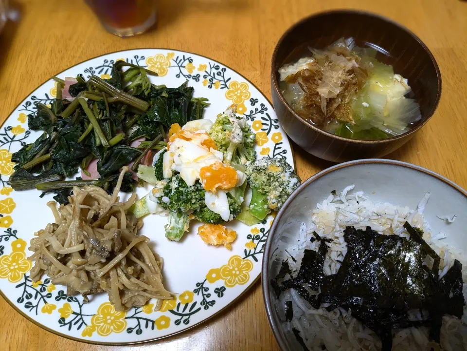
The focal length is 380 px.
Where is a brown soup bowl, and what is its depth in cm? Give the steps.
Location: (389, 52)
Endpoints: (274, 105), (430, 53)
Size in pixels = sqrt((430 - 274)^2 + (105 - 53)^2) = 164 px
Real size ≈ 11.8 cm
Distance from the camera = focal length * real size / size in pixels = 380 * 11.8 / 164 = 27.3 cm
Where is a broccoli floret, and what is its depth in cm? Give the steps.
Location: (270, 185)
Endpoints: (257, 218), (280, 158)
Size in pixels = sqrt((280 - 257)^2 + (218 - 158)^2) = 64 px
Real size ≈ 4.4 cm
Distance from the camera = focal length * real size / size in pixels = 380 * 4.4 / 64 = 26.1 cm
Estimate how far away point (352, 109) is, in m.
0.26
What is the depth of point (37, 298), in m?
0.24
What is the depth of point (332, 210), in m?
0.24
